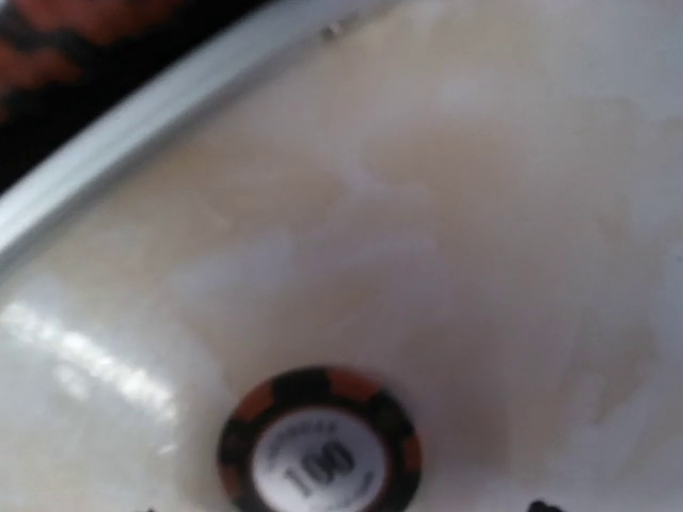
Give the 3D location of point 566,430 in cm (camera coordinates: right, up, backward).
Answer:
(4.7, -3.6, -10.4)

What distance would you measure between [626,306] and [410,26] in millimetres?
67

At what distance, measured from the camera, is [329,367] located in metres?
0.101

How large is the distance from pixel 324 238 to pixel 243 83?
0.031m

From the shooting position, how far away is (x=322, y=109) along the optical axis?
0.092 meters

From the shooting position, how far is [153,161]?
0.094 m

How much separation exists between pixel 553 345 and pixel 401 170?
45 mm

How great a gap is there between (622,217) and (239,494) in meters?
0.092

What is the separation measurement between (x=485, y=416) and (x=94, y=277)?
8.0 cm

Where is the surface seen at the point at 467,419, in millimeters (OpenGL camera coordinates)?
(26, -32, -103)

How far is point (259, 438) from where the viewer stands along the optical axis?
0.329 feet

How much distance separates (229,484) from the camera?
0.336 ft

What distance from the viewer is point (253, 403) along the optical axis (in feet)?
0.329

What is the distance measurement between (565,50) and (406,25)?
29 millimetres

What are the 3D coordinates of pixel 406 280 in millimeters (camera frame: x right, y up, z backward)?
(13, -4, -98)

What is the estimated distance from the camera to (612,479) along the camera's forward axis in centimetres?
10.6

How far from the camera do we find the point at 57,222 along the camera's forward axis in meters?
0.096

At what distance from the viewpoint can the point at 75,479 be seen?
0.347 feet
